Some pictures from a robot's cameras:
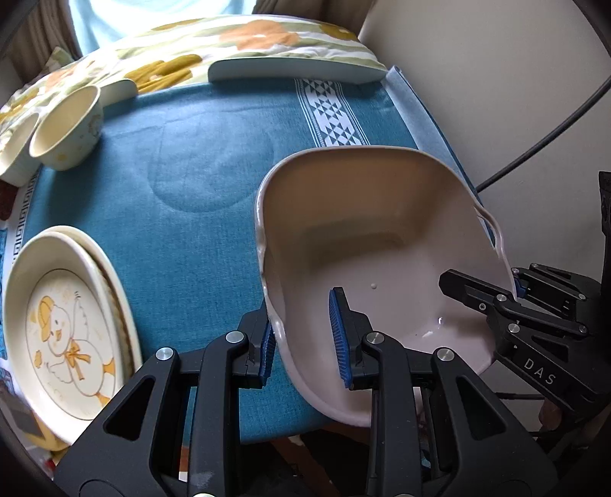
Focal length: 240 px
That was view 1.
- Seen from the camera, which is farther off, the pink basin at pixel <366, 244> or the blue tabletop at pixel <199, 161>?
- the blue tabletop
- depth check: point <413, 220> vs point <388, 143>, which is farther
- point <388, 143>
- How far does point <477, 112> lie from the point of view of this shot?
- 0.487 m
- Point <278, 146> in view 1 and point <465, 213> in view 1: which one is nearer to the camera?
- point <465, 213> in view 1
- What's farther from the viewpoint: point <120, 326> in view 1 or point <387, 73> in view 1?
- point <387, 73> in view 1
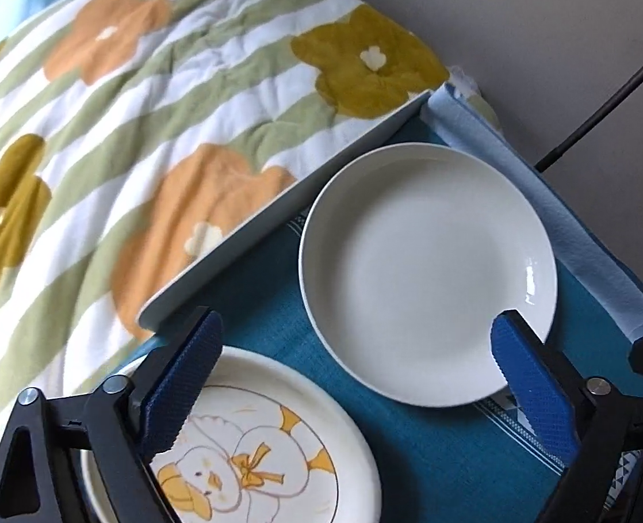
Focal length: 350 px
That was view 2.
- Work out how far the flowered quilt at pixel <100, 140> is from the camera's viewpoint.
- 0.439 m
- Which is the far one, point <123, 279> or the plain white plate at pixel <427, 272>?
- point <123, 279>
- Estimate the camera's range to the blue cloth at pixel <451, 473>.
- 0.204 m
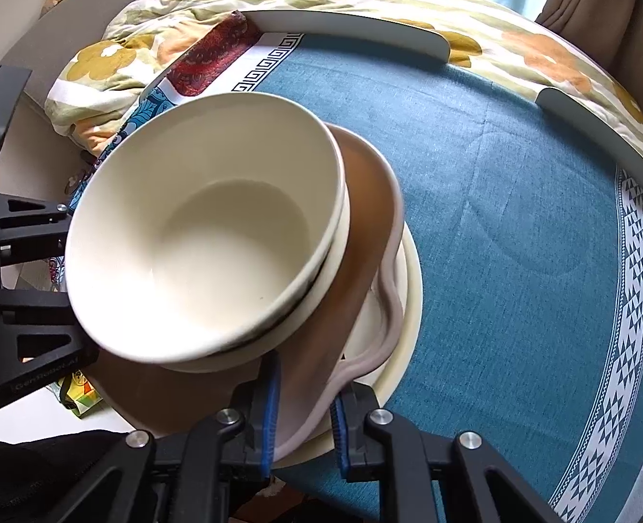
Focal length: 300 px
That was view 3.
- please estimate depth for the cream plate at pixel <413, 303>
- 0.125 m
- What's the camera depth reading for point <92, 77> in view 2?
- 0.475 m
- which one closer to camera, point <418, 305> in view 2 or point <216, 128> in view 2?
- point <418, 305> in view 2
